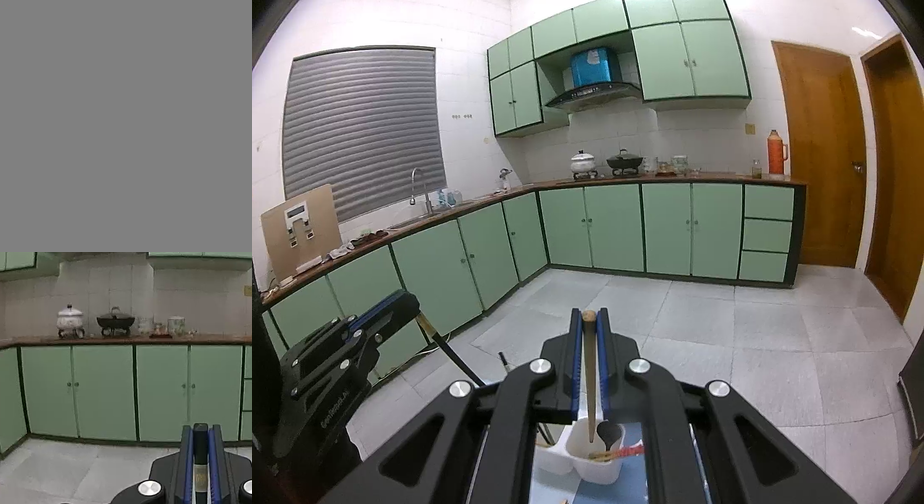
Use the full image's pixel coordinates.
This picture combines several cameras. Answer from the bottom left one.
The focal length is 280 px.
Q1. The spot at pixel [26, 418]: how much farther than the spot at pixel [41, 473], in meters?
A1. 0.50 m

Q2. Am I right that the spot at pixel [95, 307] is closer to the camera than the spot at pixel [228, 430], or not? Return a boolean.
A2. false

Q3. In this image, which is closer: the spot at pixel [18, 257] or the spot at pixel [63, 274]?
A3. the spot at pixel [18, 257]

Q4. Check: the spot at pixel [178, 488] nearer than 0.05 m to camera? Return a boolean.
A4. false

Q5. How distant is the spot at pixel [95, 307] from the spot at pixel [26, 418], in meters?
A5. 1.11 m

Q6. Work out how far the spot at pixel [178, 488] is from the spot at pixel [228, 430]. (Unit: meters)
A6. 1.93 m

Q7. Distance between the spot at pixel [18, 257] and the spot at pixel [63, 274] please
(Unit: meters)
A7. 0.50 m

